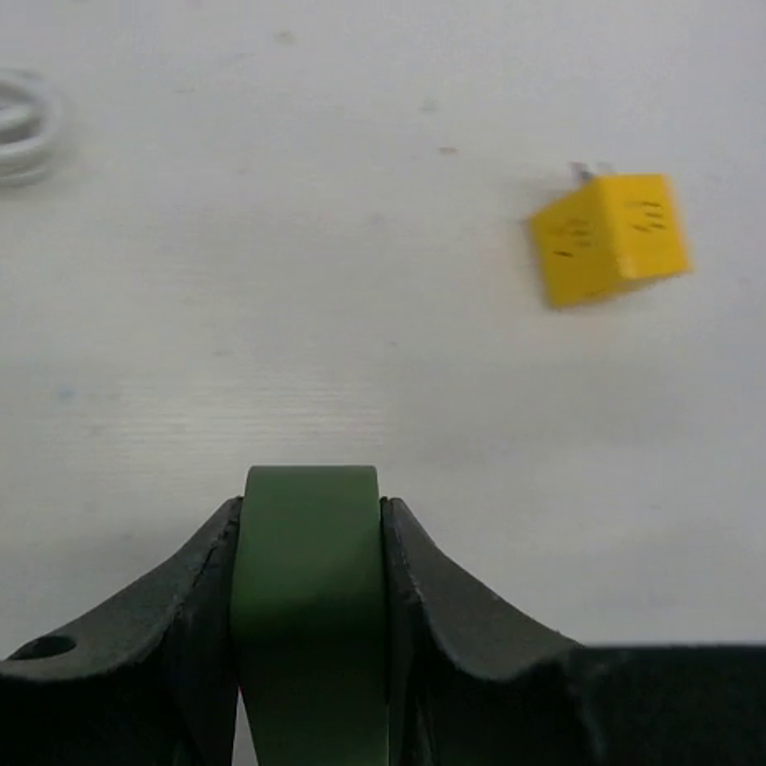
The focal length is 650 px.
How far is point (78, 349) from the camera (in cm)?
27.5
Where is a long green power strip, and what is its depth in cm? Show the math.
Position in the image: (308, 619)
Edges: (232, 631), (386, 629)
Apparent span = √((386 - 232)² + (631 - 629)²) = 154 px
Physical span ≈ 2.7 cm
Depth = focal length · physical span / apparent span = 650 · 2.7 / 154 = 11.4 cm
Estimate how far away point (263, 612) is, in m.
0.112
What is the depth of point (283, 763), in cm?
13.8
